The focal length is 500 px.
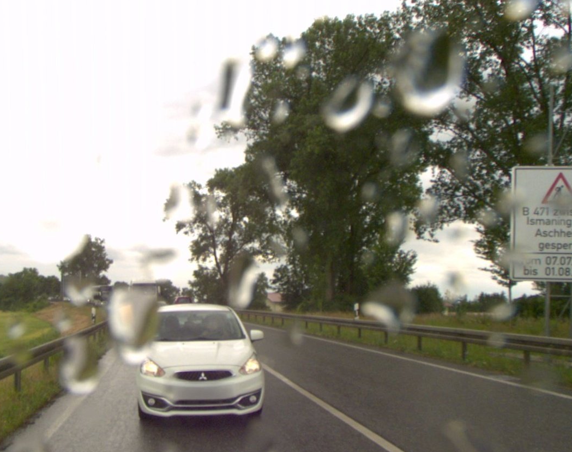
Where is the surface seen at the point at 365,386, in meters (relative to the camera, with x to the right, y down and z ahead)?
(1.37, 2.93, 9.21)

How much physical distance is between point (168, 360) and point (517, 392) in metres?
6.02

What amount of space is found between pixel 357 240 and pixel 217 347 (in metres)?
60.2

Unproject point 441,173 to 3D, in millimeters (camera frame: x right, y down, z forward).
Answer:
(14578, -4849, 55483)

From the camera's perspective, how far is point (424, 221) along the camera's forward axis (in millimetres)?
49440

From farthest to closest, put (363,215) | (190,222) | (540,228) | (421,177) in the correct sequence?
(190,222) > (421,177) > (363,215) > (540,228)

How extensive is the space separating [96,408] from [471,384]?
672 centimetres

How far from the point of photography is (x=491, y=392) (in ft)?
29.0

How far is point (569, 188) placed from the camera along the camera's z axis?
12.4m

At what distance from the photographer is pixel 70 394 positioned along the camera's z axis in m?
8.14

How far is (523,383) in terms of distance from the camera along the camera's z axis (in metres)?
9.76

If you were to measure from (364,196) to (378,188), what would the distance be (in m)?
1.54

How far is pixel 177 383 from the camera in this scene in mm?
5864

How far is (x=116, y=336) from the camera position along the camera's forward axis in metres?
19.3

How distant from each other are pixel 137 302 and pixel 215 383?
40.2 m

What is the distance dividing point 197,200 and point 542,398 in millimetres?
69020

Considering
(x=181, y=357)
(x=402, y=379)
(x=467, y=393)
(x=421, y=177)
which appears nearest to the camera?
(x=181, y=357)

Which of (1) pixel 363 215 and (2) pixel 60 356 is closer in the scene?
(2) pixel 60 356

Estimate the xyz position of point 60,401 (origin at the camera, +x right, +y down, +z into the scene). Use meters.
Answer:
(-3.76, 2.87, 7.40)

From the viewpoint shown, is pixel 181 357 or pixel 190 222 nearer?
pixel 181 357

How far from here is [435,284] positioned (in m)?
68.2

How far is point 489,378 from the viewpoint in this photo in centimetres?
1032

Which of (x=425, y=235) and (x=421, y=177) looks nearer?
(x=425, y=235)
